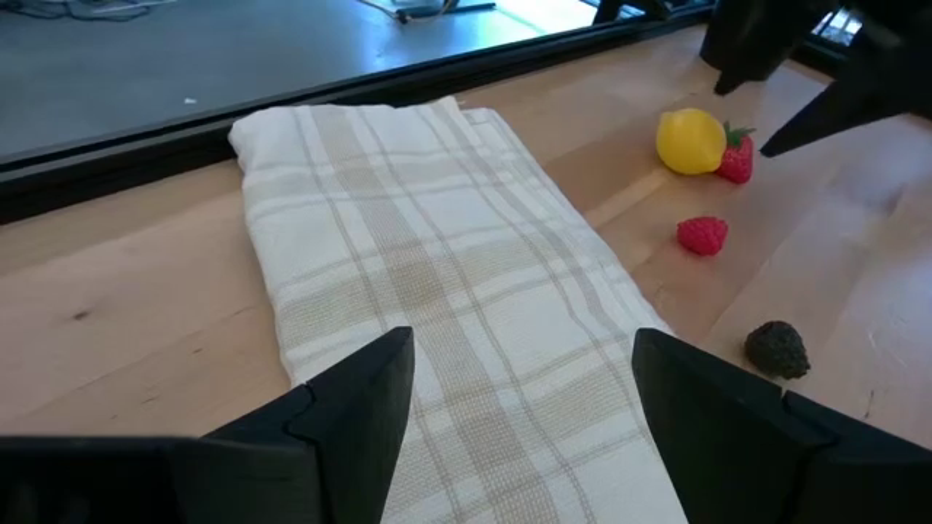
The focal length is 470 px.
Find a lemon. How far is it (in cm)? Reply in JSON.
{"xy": [690, 131], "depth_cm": 32.8}
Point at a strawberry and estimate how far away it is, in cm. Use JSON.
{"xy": [704, 230], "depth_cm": 28.1}
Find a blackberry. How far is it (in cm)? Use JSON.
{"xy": [775, 348], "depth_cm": 22.8}
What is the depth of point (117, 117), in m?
1.56
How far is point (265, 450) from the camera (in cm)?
5.1
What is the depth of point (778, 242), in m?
0.31
